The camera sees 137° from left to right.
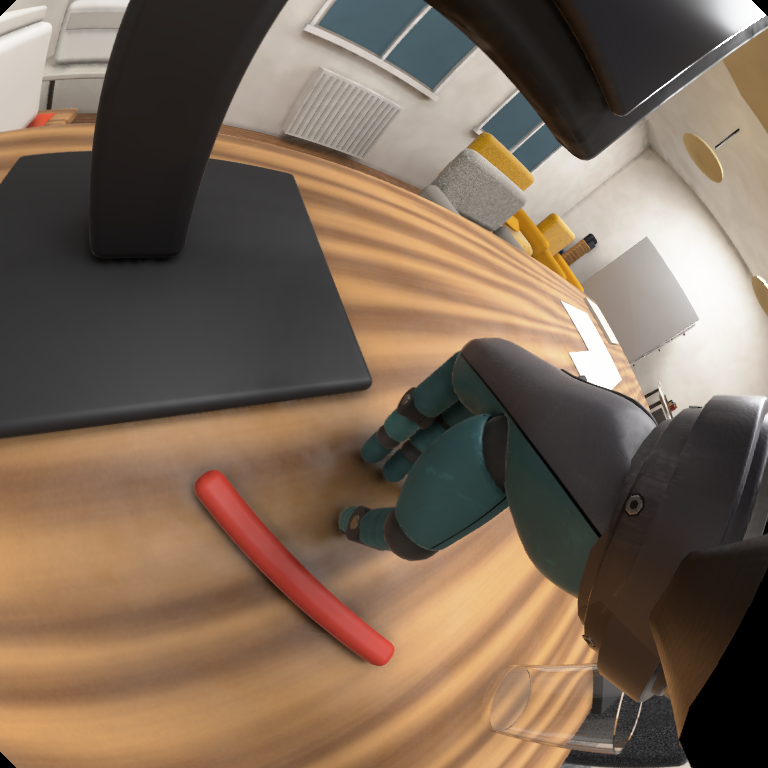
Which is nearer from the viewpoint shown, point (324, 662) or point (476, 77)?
point (324, 662)

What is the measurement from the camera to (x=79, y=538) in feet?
0.256

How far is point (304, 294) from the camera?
0.654 ft

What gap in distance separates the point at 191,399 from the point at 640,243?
4.160m

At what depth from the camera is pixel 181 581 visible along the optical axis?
3.88 inches

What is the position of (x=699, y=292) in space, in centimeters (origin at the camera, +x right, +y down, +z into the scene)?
(419.9, -121.8, 265.8)

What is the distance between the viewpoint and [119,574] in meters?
0.083

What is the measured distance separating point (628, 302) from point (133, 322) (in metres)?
4.032

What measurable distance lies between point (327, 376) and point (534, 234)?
2.923 m

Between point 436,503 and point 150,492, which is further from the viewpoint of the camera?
point 150,492

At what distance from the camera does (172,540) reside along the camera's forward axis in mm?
105

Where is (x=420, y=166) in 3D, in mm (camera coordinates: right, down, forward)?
(351, -2093, 2583)

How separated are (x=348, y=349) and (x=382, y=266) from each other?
13.1cm

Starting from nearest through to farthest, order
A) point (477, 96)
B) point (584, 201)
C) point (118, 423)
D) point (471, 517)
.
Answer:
point (471, 517) < point (118, 423) < point (477, 96) < point (584, 201)

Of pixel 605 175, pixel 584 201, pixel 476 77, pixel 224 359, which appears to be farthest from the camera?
pixel 584 201

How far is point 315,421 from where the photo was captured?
17.7 centimetres

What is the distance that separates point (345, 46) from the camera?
123.1 cm

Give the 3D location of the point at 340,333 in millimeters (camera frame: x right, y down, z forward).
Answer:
(-28, -32, 202)

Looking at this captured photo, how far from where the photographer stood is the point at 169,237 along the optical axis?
0.131 metres

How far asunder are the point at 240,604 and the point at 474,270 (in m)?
0.463

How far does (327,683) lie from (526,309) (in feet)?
1.820

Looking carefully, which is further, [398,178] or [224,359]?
[398,178]

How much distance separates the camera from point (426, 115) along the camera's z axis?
202.5 cm
